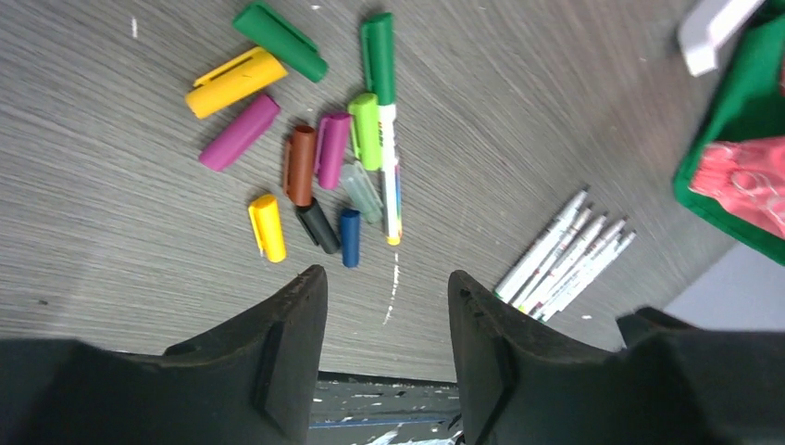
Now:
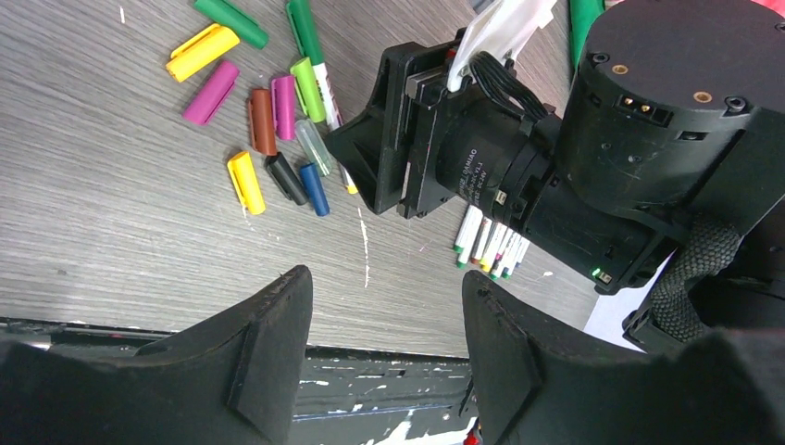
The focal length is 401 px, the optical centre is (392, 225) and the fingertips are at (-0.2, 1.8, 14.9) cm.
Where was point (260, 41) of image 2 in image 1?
[315, 72]
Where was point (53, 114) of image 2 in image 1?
[35, 144]
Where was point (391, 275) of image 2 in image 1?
[414, 315]
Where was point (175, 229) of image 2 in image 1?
[178, 266]
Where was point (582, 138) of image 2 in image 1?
out of view
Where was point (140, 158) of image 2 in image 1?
[143, 196]
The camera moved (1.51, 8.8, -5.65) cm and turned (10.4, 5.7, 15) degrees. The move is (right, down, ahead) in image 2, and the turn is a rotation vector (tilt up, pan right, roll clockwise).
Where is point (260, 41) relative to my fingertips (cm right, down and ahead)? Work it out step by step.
Same point in image 1: (315, 72)
Lens distortion: small
Corrected for the turn = (315, 72) rotated by (-10.4, -5.7, -15) degrees = (250, 176)
Parallax in y = 176 - 41 = 135 px
Pixels from centre = 176 - 225 = -49 px
Depth = (focal length * move down - pixels from centre * move ahead) / parallax = (401 * 8.8 - (-49) * (-5.65)) / 135 = (3528.8 - 276.85) / 135 = 3251.95 / 135 = 24.1 cm
Right of the camera = (x - centre x) * depth / focal length = (260 - 392) * 24.1 / 401 = -7.9 cm
Down from the camera = (y - centre y) * depth / focal length = (41 - 225) * 24.1 / 401 = -11.1 cm
From the fingertips = (right, down, depth) - fingertips = (-7.9, -11.1, 24.1) - (-0.2, 1.8, 14.9) = (-7.7, -12.9, 9.2) cm
Between the fingers? no
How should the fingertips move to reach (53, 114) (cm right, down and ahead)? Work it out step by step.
Same point in image 1: (35, 144)
Lens distortion: small
Corrected for the turn = (35, 144) rotated by (-10.4, -5.7, -15) degrees = (-44, 323)
Parallax in y = 323 - 114 = 209 px
Pixels from centre = 323 - 225 = 98 px
Depth = (focal length * move down - pixels from centre * move ahead) / parallax = (401 * 8.8 - 98 * (-5.65)) / 209 = (3528.8 - (-553.7)) / 209 = 4082.5 / 209 = 19.5 cm
Right of the camera: about -16.7 cm
Down from the camera: about -5.5 cm
From the fingertips = (right, down, depth) - fingertips = (-16.7, -5.5, 19.5) - (-0.2, 1.8, 14.9) = (-16.5, -7.3, 4.6) cm
Between the fingers? no
